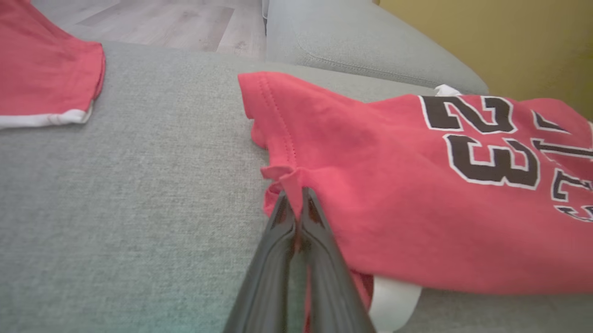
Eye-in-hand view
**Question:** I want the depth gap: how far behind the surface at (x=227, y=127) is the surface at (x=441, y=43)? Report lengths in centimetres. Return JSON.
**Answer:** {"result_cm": 64.8}

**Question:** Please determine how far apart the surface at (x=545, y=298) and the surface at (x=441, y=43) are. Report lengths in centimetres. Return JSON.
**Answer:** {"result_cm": 96.8}

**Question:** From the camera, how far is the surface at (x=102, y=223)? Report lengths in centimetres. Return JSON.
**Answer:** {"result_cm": 10.0}

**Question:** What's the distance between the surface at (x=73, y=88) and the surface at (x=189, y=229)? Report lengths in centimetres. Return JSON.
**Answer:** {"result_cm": 14.4}

